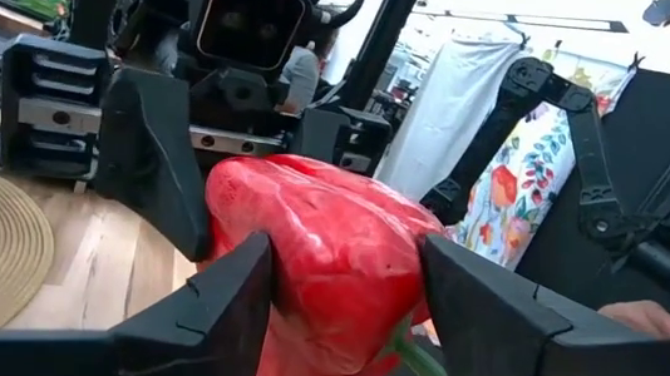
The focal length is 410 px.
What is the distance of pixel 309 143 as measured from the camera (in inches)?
7.31

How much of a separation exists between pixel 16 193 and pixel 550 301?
0.537m

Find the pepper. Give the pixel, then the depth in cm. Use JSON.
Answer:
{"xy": [328, 255], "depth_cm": 9.4}

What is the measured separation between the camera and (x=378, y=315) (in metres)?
0.093

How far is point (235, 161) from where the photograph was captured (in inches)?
5.09

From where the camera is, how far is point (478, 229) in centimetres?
257.6

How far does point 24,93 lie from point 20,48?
1.6 cm

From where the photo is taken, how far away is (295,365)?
102 millimetres

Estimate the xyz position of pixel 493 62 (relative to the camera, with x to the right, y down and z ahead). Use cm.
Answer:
(100.2, -80.0, 260.0)

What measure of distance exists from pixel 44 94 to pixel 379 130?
0.153 metres

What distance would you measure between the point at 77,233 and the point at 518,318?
47.6cm

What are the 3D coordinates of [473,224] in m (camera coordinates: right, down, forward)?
(0.869, 0.232, 2.599)

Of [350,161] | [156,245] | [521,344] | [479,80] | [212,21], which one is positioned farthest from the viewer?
[479,80]

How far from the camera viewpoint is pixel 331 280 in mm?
92

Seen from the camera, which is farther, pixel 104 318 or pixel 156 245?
pixel 156 245

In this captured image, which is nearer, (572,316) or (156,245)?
(572,316)

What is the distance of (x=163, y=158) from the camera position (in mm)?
136

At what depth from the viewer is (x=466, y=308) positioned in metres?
0.081
